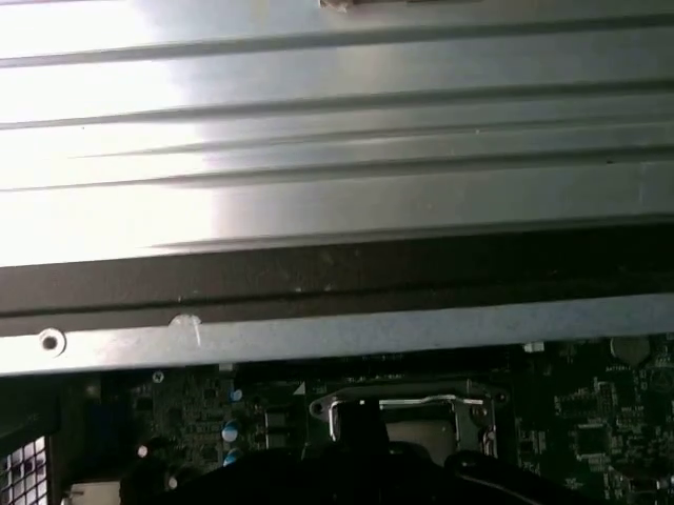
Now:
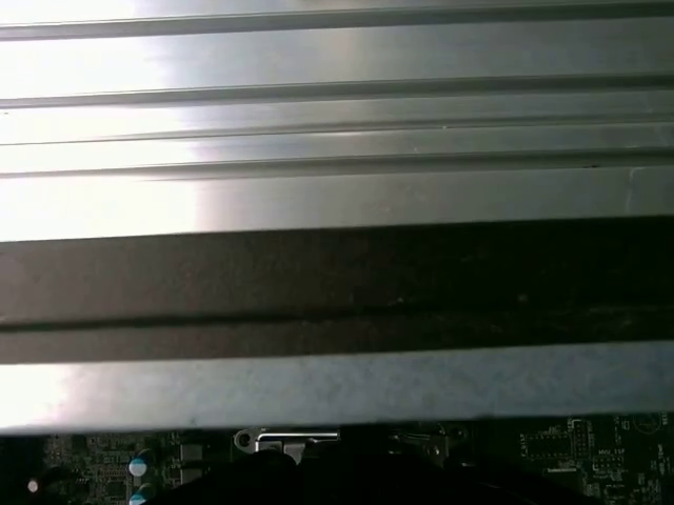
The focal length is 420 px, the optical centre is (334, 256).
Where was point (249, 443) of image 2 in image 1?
[322, 411]
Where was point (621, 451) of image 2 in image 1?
[641, 408]
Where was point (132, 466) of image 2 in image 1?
[224, 433]
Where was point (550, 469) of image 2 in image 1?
[580, 425]
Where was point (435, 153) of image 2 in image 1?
[470, 154]
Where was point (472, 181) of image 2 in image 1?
[503, 178]
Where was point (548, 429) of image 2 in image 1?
[577, 391]
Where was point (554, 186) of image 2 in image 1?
[575, 181]
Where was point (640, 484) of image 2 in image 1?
[657, 435]
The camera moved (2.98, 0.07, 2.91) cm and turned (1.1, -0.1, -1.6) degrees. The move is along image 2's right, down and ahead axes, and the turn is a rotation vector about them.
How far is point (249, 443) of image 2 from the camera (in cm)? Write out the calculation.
Same point in image 1: (322, 411)
Lens distortion: small
With the camera's turn undone = (322, 411) rotated by (-1.1, 0.1, 1.6) degrees = (318, 420)
Shift in x = 318 - 249 = 69 px
Pixels from centre = 318 - 334 = -16 px
Depth = (focal length · move right - pixels from centre · move ahead) / shift = (420 · 2.98 - (-16) · 2.91) / 69 = (1251.6 - (-46.56)) / 69 = 1298.16 / 69 = 18.8 cm
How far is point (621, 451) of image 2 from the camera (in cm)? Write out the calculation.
Same point in image 1: (641, 408)
Lens distortion: small
With the camera's turn undone = (641, 408) rotated by (-1.1, 0.1, 1.6) degrees = (640, 426)
Shift in y = 426 - 451 = -25 px
Pixels from centre = 426 - 256 = 170 px
Depth = (focal length · move down - pixels from centre · move ahead) / shift = (420 · 0.07 - 170 · 2.91) / (-25) = (29.4 - 494.7) / (-25) = -465.3 / (-25) = 18.6 cm
